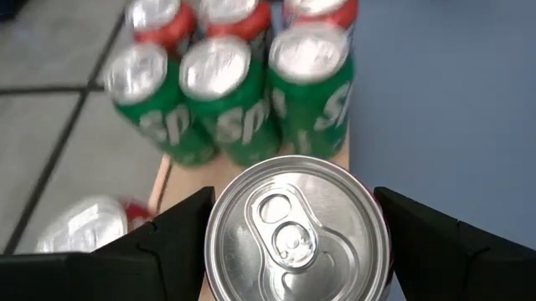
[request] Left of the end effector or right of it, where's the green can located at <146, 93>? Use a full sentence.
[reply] In this image, the green can located at <146, 93> sits on the gripper's left.
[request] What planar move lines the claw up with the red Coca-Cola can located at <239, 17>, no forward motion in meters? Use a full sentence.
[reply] The planar move that aligns the end effector with the red Coca-Cola can located at <239, 17> is 0.037 metres to the left and 0.084 metres up.
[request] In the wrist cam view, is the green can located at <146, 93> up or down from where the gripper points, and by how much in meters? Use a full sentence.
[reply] Viewed through the wrist-mounted camera, the green can located at <146, 93> is displaced vertically from the gripper's boresight by 0.029 metres up.
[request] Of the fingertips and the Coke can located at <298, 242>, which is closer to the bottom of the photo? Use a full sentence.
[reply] The Coke can located at <298, 242> is nearer the bottom of the photo than the fingertips.
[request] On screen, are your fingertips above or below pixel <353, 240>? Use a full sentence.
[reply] The fingertips appear above pixel <353, 240> in the 2D image.
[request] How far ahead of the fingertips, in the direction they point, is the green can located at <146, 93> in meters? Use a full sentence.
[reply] Moving straight along its axis, the tool tip reaches the level of the green can located at <146, 93> after 0.105 metres.
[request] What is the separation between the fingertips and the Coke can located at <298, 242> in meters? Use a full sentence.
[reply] The gap between the jaw tips and the Coke can located at <298, 242> is about 0.030 metres.
